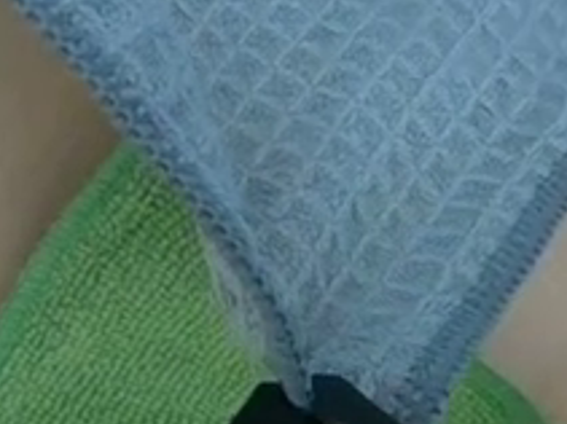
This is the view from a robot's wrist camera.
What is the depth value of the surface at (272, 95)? About 151 mm.
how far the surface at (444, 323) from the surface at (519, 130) About 41 mm.
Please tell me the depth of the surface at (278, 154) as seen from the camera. About 149 mm.
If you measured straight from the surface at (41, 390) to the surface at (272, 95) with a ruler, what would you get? About 66 mm.
